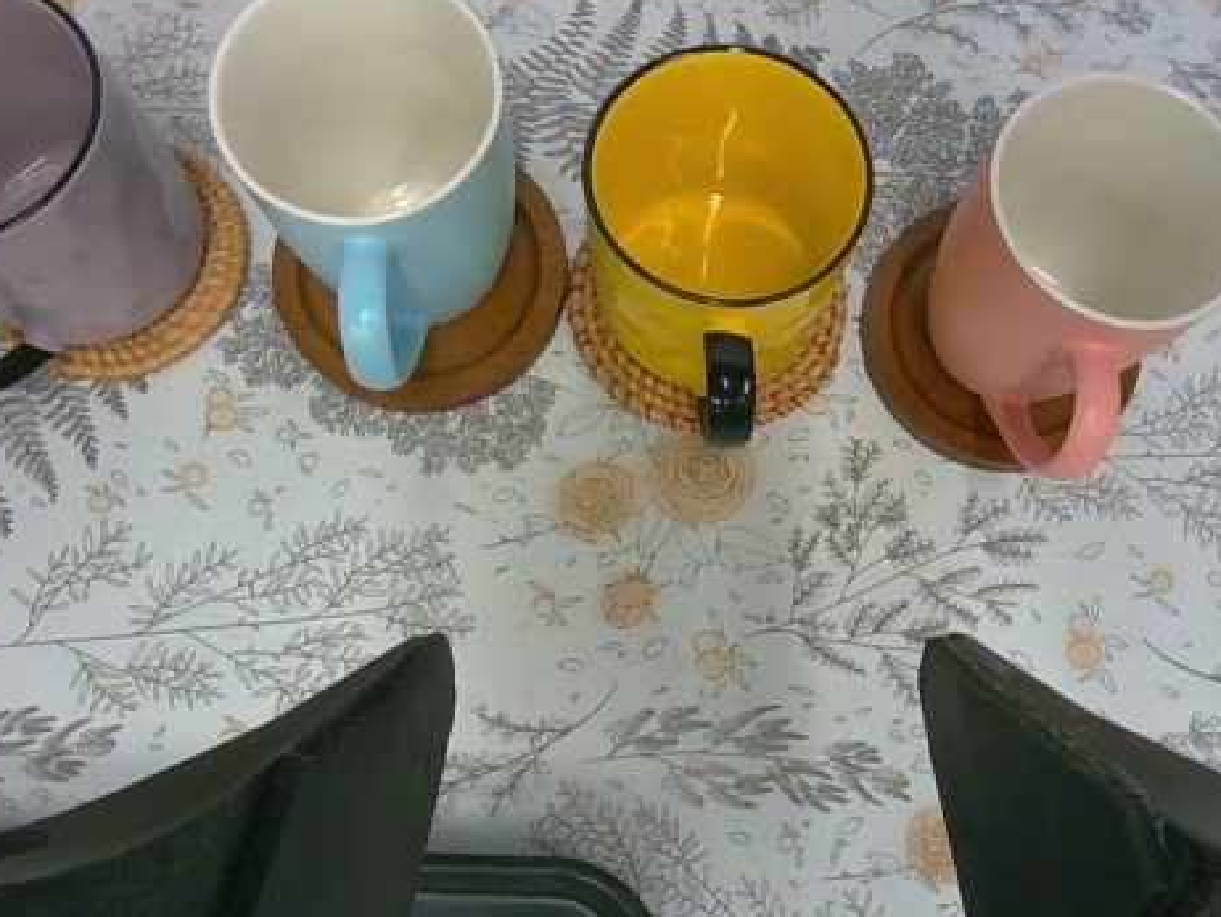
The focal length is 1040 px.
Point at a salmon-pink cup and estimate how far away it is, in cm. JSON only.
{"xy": [1100, 231], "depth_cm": 34.1}
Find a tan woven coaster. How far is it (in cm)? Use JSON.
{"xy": [656, 400], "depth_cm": 38.7}
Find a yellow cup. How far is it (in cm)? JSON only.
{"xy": [725, 162], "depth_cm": 36.7}
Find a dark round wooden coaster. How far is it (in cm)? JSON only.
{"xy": [479, 350], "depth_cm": 38.3}
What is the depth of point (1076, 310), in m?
0.29
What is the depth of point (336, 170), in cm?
35.6
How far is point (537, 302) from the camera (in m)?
0.39
